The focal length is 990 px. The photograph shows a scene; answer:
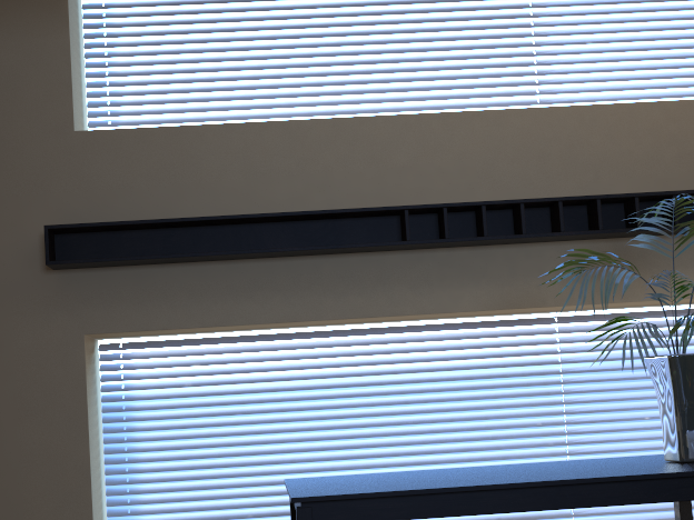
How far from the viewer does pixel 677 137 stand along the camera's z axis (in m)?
5.79

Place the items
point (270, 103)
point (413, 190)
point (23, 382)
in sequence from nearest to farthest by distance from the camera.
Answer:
1. point (23, 382)
2. point (413, 190)
3. point (270, 103)

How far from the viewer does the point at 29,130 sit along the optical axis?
215 inches

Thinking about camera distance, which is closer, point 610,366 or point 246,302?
point 246,302

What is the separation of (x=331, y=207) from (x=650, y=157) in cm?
184

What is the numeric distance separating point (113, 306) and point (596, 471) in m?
2.73

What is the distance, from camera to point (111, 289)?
5.37 meters

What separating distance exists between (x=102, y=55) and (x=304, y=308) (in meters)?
1.98

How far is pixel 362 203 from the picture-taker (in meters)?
5.57

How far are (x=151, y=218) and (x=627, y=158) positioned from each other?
2.71 m

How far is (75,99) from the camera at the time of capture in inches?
220

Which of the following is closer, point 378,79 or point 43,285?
point 43,285

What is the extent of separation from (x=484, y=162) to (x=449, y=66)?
2.55ft

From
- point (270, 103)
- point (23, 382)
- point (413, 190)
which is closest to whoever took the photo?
point (23, 382)

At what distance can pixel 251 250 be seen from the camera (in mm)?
5268

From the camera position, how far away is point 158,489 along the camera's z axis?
558 cm

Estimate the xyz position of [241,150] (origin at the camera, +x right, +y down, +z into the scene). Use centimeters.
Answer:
(-59, -61, 555)

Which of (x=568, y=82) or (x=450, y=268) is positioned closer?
(x=450, y=268)

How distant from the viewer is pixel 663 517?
5.83 meters

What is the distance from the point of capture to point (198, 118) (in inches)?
233

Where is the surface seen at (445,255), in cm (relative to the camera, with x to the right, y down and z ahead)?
(55, -3, 557)

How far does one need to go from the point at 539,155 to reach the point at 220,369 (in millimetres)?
2202

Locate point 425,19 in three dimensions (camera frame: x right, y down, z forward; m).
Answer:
(0.47, -1.45, 6.13)
